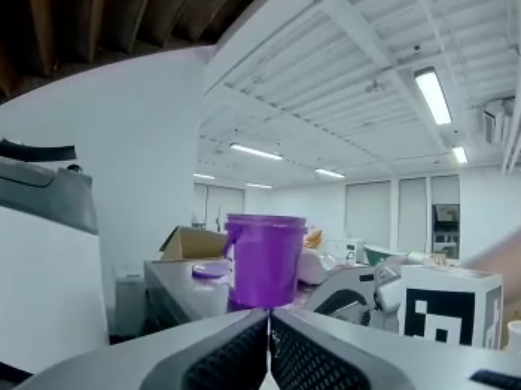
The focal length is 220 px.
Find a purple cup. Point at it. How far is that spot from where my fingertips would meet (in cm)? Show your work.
Where the fingertips would meet: pixel (280, 299), depth ≈ 11.0 cm
Purple cup: pixel (267, 258), depth ≈ 39.0 cm
Forward = object depth - fingertip depth = 39.0 - 11.0 = 28.0 cm
Right of the fingertips ≈ -0.4 cm
Down from the fingertips ≈ 5.7 cm
Distance = sqrt(forward^2 + right^2 + down^2) = sqrt(28.0^2 + (-0.4)^2 + 5.7^2) = 28.6 cm
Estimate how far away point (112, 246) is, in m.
1.321
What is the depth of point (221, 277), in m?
0.555
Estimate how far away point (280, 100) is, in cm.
309.4
